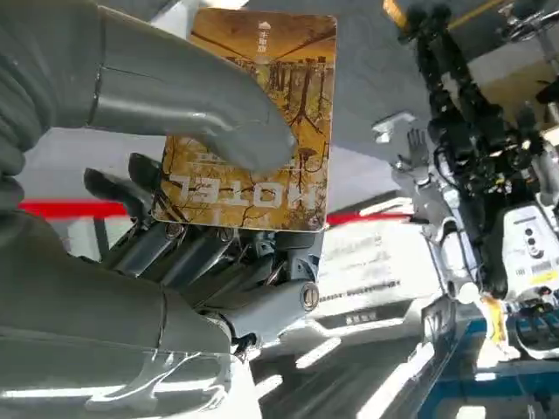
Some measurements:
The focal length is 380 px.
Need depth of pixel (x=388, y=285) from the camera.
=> ~7.02 meters.
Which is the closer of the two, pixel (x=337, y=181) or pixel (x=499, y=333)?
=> Pixel (x=499, y=333).
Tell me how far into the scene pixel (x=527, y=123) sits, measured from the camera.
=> ~1.80 meters.
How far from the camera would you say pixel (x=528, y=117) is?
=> ~1.81 meters.
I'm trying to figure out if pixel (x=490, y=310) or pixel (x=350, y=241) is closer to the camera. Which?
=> Pixel (x=490, y=310).
